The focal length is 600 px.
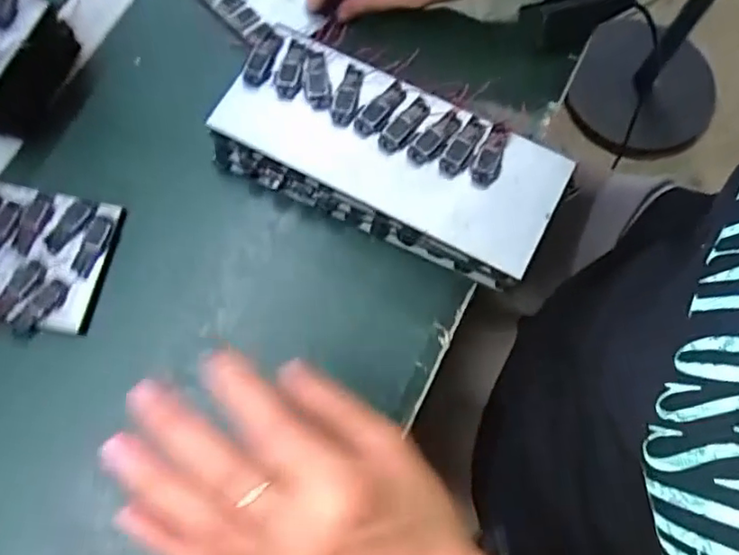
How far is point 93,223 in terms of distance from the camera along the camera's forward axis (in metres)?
0.360

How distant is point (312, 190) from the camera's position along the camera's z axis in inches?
14.10

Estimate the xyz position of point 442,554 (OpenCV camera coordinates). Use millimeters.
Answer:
(31, 118, 256)

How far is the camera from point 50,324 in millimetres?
347

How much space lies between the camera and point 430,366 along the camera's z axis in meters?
0.350

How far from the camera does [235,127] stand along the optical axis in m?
0.349

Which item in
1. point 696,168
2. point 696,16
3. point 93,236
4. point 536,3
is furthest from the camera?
point 696,168

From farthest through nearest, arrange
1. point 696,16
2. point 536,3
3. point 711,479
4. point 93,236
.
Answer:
point 696,16
point 536,3
point 93,236
point 711,479

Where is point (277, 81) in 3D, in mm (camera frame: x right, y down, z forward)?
(-55, -116, 357)

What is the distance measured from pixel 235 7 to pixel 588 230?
32.0 cm

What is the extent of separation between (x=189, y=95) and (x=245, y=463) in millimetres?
283

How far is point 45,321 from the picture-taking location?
0.345m

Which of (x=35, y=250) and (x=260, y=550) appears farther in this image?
(x=35, y=250)

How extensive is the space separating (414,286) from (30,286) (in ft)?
0.740

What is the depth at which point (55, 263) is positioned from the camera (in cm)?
35.4

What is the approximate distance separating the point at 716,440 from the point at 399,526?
12.7 centimetres

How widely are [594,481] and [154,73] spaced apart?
0.404 meters

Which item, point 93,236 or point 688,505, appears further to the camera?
point 93,236

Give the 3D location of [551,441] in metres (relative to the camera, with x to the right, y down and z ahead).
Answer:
(0.122, 0.111, 0.405)

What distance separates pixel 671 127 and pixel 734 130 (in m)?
0.117

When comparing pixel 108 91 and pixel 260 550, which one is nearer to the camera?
pixel 260 550

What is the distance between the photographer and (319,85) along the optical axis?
355 millimetres

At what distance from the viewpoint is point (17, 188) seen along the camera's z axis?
37.3 centimetres
